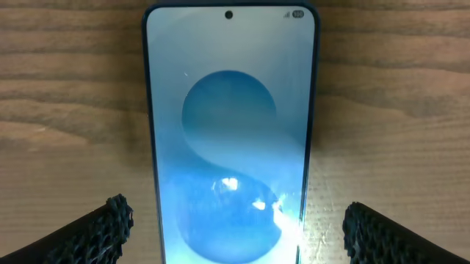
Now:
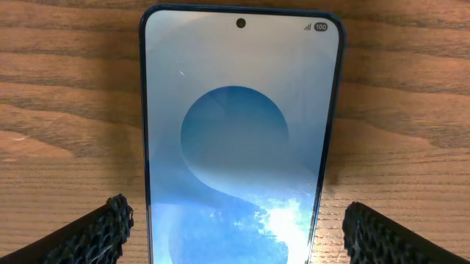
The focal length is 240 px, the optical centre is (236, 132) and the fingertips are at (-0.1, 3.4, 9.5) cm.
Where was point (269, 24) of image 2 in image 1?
[253, 14]
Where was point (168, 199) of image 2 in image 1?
[174, 175]
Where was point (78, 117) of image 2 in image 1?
[91, 107]
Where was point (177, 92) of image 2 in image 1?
[177, 78]
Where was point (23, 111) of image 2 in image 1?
[43, 105]
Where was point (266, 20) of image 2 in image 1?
[250, 11]
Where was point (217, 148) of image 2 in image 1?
[215, 127]
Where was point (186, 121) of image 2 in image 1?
[187, 104]
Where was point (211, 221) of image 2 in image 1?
[214, 195]
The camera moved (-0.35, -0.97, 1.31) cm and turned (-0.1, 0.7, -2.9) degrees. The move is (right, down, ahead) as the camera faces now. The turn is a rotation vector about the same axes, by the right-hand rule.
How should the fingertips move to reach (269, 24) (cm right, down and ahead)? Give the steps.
In image 1: (253, 14)
Lens distortion: small
Corrected for the turn = (253, 14) rotated by (0.1, -0.7, 2.9) degrees = (256, 15)
Disparity in x = 256 - 269 = -13 px
Pixels from centre = 256 - 236 = 20 px
Depth = (focal length × move right - pixels from centre × move ahead) / disparity = (240 × (-0.35) - 20 × 1.31) / (-13) = (-84 - 26.2) / (-13) = -110.2 / (-13) = 8.5 cm
Right of the camera = (x - centre x) × depth / focal length = (269 - 236) × 8.5 / 240 = 1.2 cm
Down from the camera = (y - centre y) × depth / focal length = (24 - 132) × 8.5 / 240 = -3.8 cm
Offset = (right, down, depth) - fingertips = (1.2, -3.8, 8.5) - (-0.1, 3.4, 9.5) = (1.3, -7.2, -1.0) cm
Is that point where the fingertips would close? no
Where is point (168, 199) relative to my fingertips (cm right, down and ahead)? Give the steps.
In image 1: (174, 175)
Lens distortion: small
Corrected for the turn = (174, 175) rotated by (0.1, -0.7, 2.9) degrees = (169, 171)
Disparity in y = 171 - 199 = -28 px
Pixels from centre = 171 - 132 = 39 px
Depth = (focal length × move down - pixels from centre × move ahead) / disparity = (240 × (-0.97) - 39 × 1.31) / (-28) = (-232.8 - 51.09) / (-28) = -283.89 / (-28) = 10.1 cm
Right of the camera = (x - centre x) × depth / focal length = (168 - 236) × 10.1 / 240 = -2.9 cm
Down from the camera = (y - centre y) × depth / focal length = (199 - 132) × 10.1 / 240 = 2.8 cm
Offset = (right, down, depth) - fingertips = (-2.9, 2.8, 10.1) - (-0.1, 3.4, 9.5) = (-2.8, -0.6, 0.6) cm
Is that point where the fingertips would close? maybe
